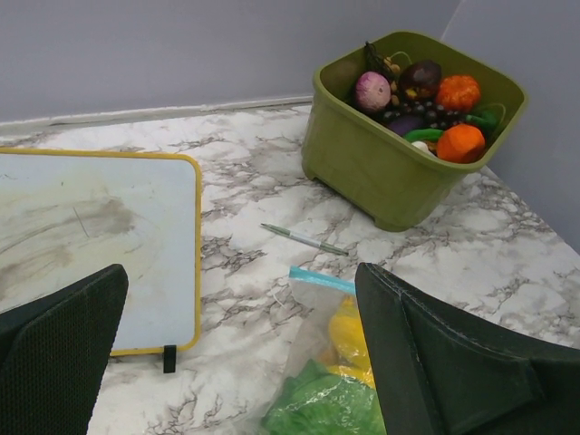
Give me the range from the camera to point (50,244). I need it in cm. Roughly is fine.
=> around 37 cm
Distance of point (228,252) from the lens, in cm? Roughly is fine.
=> around 55 cm
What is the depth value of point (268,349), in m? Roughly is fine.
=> around 0.47 m
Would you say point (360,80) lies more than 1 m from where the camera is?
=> no
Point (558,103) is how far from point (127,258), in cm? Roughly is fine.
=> around 80 cm
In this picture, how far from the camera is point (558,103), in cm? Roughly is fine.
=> around 76 cm
